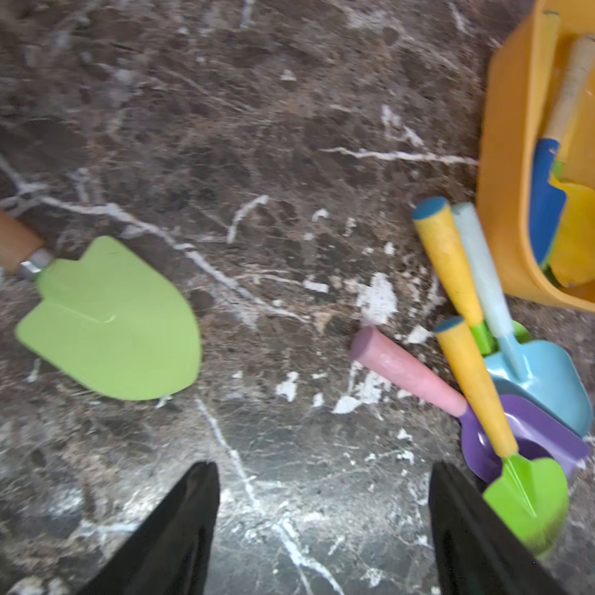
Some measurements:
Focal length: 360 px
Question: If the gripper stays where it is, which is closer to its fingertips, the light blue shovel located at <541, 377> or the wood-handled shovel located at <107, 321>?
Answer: The wood-handled shovel

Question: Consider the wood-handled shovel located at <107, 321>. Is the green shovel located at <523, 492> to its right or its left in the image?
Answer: Right

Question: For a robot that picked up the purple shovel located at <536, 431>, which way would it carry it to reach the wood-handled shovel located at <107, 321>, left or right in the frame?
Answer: Left

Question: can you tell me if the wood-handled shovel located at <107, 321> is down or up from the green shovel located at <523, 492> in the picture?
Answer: Up

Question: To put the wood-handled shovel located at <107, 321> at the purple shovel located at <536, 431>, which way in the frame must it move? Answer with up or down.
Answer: Down

